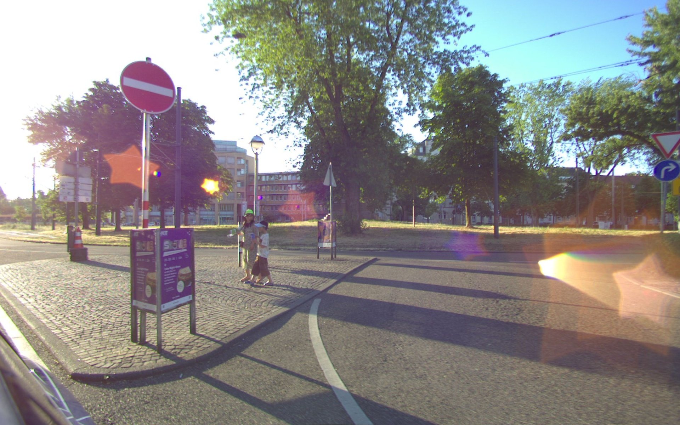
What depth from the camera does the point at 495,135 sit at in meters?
28.4

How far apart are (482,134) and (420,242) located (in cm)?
1234

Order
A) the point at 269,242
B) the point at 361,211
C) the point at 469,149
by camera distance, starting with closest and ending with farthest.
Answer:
the point at 269,242, the point at 361,211, the point at 469,149

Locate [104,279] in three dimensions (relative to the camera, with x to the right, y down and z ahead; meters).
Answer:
(-5.51, 1.57, 8.45)

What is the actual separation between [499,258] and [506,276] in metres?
5.62

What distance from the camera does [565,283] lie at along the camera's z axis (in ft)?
24.1

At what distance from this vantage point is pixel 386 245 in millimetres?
20868

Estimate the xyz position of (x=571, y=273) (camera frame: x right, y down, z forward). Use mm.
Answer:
(5750, 1479, 8596)

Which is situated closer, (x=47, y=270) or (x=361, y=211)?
(x=47, y=270)

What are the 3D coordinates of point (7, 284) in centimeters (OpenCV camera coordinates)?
(-749, 163, 811)

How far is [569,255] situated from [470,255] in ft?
14.4

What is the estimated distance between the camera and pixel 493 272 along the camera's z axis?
911cm

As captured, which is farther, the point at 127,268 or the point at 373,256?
the point at 373,256

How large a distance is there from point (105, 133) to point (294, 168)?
17.9 metres

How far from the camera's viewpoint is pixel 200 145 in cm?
4285

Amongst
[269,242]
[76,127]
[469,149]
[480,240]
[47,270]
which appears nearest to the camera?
[269,242]

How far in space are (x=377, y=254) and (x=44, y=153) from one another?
46.2 metres

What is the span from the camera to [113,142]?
2839cm

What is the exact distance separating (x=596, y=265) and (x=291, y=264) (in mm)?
9110

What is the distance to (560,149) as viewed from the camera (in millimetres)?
55717

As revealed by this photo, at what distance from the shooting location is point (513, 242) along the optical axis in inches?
840

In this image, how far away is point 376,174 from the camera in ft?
74.2
